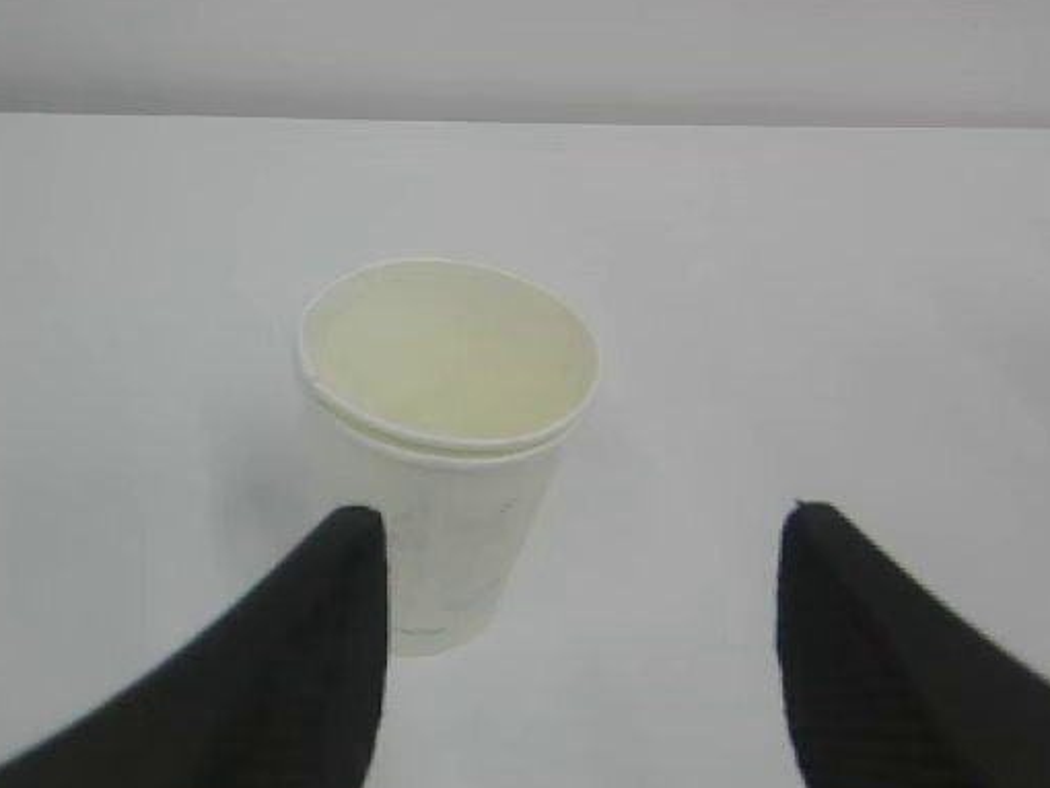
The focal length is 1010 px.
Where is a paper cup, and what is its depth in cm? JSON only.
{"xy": [449, 373], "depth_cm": 27.6}
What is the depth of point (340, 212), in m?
0.428
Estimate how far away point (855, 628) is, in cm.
9.2
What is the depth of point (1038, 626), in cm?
31.3
